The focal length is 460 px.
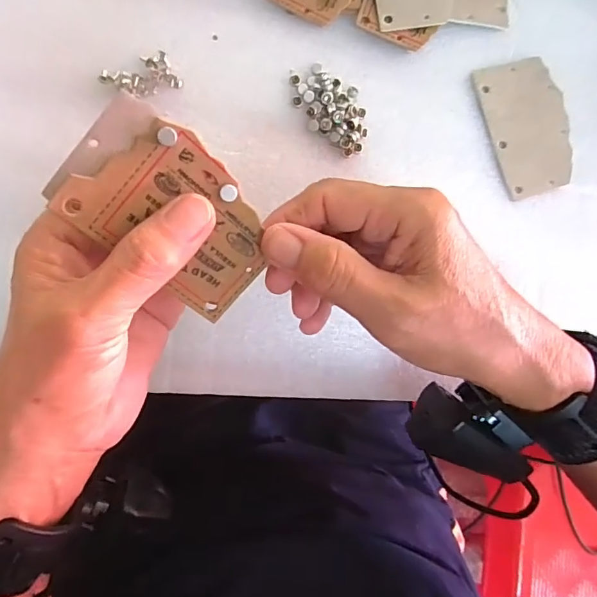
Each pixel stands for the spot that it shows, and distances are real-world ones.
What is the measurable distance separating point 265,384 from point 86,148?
154mm

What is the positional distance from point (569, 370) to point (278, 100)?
211mm

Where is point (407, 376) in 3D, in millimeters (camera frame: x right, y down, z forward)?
(66, 47, 278)

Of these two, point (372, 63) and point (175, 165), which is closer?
point (175, 165)

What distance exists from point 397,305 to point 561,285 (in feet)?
0.581

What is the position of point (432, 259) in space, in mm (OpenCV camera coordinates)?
(52, -15, 178)

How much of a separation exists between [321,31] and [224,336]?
192mm

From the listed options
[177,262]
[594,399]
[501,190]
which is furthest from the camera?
[501,190]

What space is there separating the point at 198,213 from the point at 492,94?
8.73 inches

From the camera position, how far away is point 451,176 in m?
0.287

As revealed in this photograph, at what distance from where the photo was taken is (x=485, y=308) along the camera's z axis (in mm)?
181

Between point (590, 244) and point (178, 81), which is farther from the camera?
point (590, 244)

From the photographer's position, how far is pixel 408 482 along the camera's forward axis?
42.1 cm

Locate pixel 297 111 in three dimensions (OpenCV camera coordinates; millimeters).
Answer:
(-1, -111, 274)

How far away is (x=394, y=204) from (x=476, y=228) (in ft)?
0.431

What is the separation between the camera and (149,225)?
0.171 metres

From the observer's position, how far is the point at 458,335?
7.08 inches

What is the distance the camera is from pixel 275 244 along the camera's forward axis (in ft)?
0.616

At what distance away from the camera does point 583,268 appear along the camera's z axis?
0.299 m

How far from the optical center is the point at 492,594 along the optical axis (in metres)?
0.605

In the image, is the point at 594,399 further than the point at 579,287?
No

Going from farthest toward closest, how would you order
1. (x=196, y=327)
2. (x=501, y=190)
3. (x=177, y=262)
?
(x=501, y=190), (x=196, y=327), (x=177, y=262)

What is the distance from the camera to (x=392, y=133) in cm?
28.2
